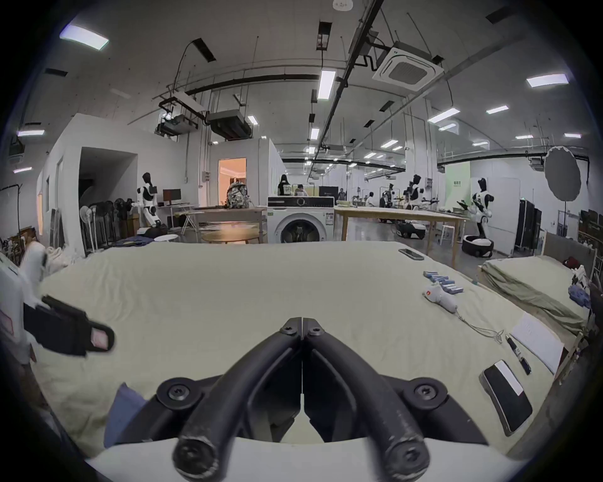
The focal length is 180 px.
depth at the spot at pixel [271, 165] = 650.4 centimeters
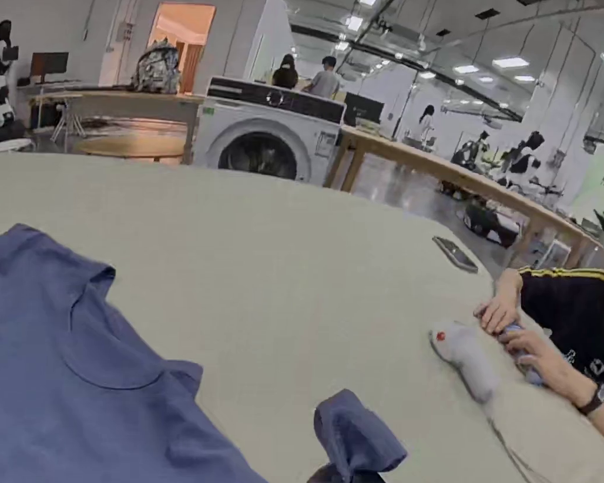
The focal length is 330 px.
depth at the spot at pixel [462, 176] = 147.2 centimeters
